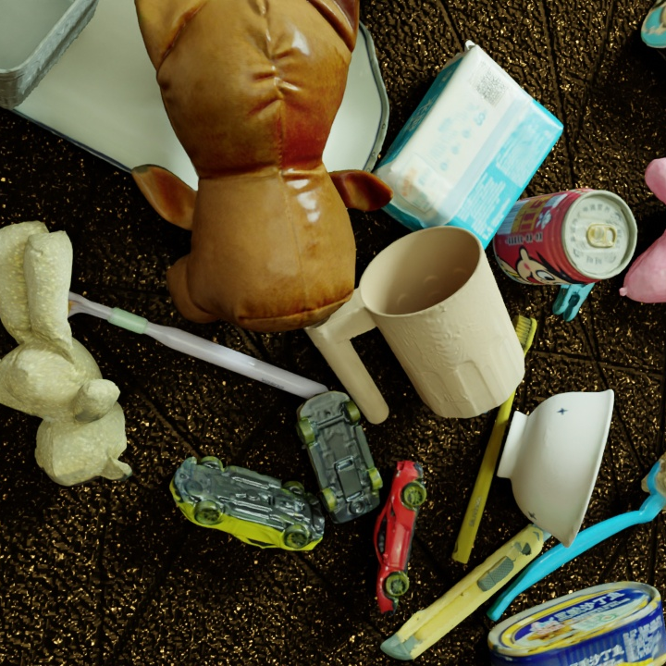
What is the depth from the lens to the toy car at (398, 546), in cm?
59.0
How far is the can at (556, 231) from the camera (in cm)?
60.8
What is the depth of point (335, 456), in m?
0.56
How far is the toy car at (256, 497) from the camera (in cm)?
55.1
